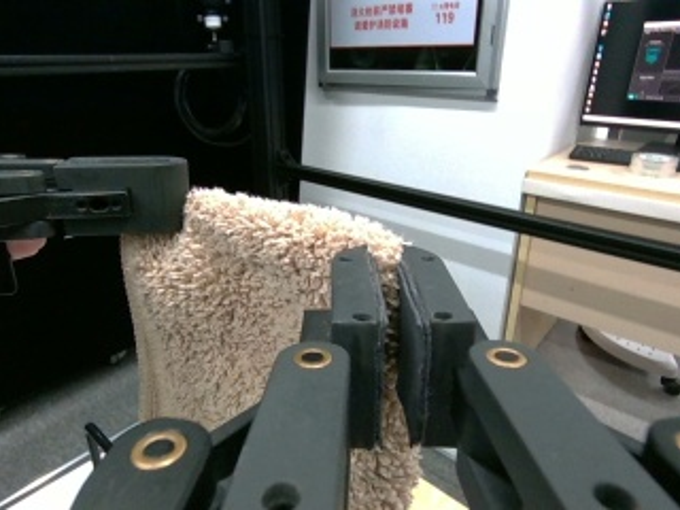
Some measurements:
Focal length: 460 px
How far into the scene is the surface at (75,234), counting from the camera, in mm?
It's 154 millimeters away.
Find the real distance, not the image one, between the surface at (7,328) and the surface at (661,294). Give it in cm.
I get 178.4 centimeters.
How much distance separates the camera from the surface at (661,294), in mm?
Maybe 1147 millimeters.
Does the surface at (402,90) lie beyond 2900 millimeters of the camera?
No.
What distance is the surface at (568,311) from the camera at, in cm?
Approximately 132.1 centimeters.
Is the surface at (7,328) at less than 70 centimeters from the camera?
No.
